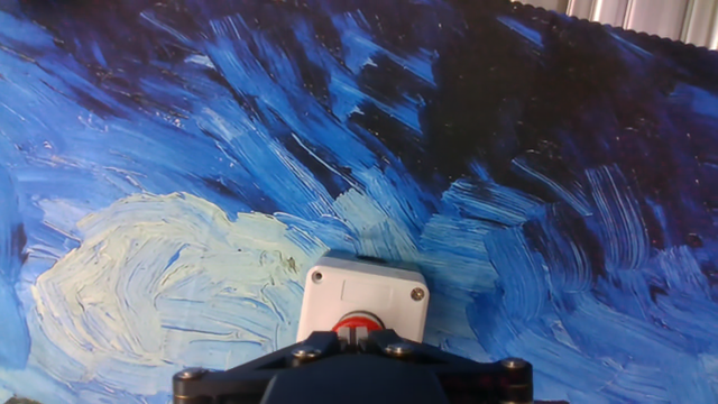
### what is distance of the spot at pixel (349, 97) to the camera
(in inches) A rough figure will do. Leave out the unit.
14

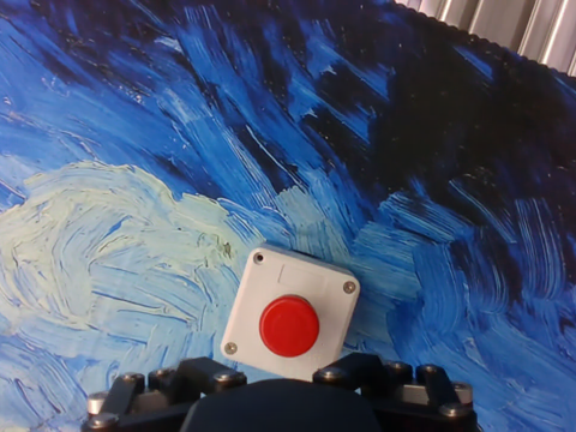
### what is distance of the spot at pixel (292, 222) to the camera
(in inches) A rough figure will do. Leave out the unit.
15

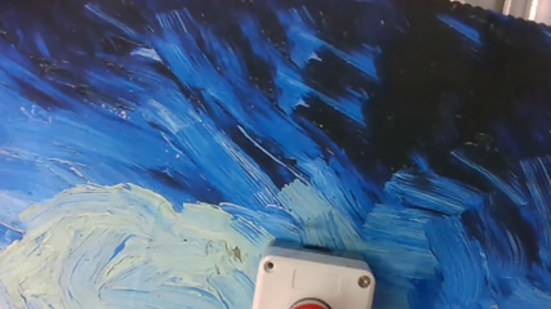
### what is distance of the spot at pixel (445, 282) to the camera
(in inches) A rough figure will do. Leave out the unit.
16

